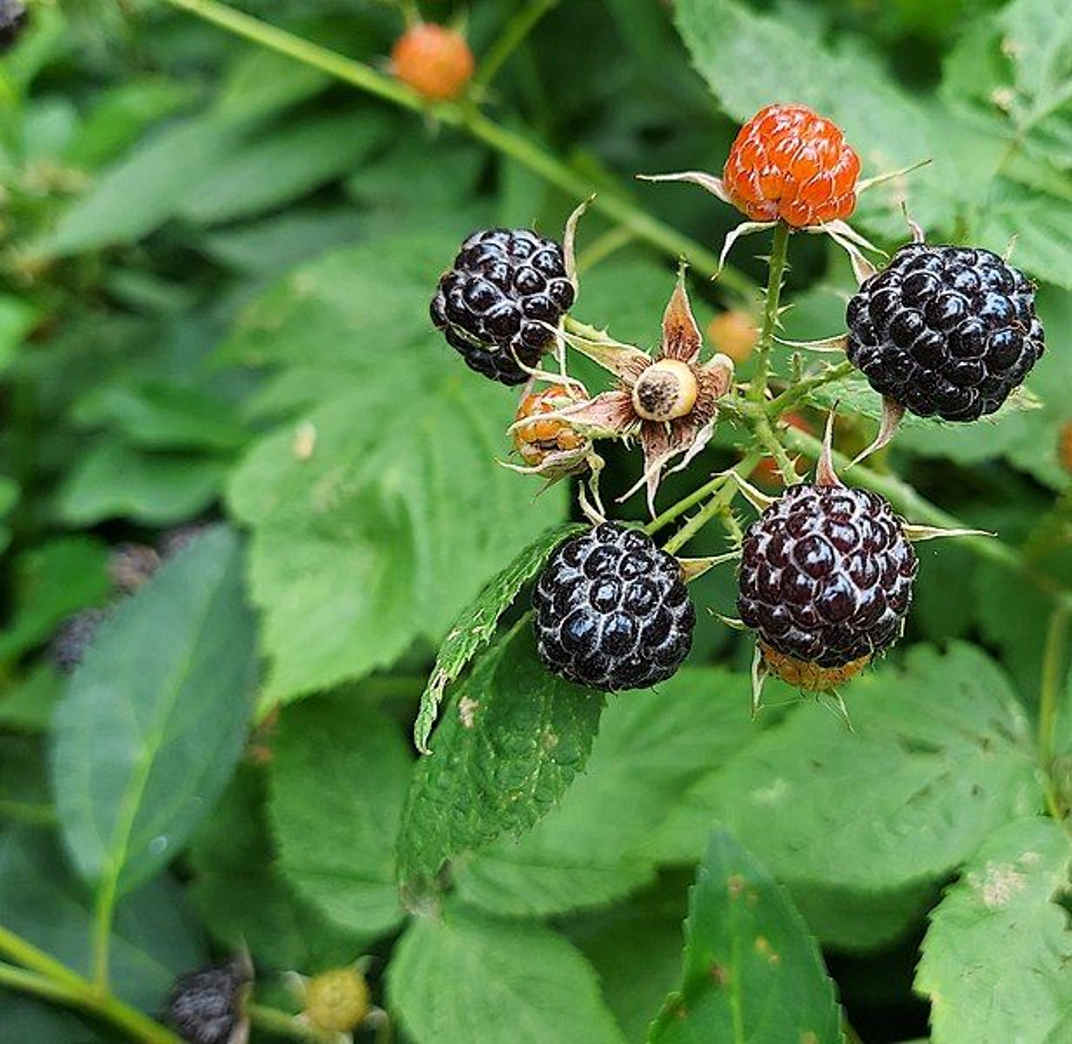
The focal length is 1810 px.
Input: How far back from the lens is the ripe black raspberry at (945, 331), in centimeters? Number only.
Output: 12.5
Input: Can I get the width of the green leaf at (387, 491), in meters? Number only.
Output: 0.044
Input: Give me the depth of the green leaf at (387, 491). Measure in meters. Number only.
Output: 0.184
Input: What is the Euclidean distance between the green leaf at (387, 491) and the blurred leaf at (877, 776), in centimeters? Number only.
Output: 6.1
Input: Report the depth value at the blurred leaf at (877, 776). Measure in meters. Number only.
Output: 0.149
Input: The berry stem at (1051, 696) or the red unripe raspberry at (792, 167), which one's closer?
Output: red unripe raspberry
